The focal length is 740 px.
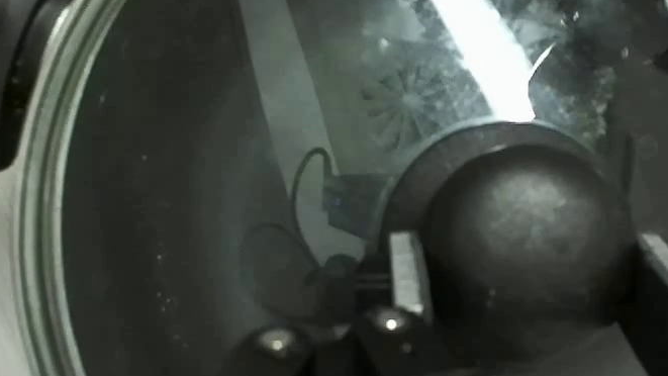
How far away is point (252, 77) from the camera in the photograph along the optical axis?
21.8 cm

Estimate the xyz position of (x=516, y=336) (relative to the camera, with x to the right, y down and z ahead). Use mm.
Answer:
(38, 31, 151)

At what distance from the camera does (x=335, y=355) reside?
0.124 meters

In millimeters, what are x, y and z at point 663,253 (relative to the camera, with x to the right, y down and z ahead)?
(69, 14, 151)

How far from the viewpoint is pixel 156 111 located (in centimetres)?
21.9

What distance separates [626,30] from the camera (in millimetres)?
210

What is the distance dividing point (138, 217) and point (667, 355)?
0.479ft

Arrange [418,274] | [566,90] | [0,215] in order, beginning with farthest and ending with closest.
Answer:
[0,215]
[566,90]
[418,274]

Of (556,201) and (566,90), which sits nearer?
(556,201)

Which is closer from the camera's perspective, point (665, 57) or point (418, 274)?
point (418, 274)

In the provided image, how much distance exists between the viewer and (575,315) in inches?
5.92

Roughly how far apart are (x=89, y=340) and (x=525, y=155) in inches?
5.19

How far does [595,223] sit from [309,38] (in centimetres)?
10.2

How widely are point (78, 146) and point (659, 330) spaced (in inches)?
6.31

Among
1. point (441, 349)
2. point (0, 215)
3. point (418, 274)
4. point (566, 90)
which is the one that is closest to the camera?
point (441, 349)

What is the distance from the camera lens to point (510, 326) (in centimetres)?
15.0

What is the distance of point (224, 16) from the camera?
0.716 feet

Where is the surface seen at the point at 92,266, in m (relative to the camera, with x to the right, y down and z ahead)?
(-0.068, 0.022, 0.215)

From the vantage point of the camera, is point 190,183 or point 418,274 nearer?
point 418,274

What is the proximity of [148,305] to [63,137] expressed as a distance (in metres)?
0.053

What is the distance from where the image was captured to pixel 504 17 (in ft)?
0.694

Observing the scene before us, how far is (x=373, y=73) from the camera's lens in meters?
0.214

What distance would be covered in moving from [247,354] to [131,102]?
0.123 metres
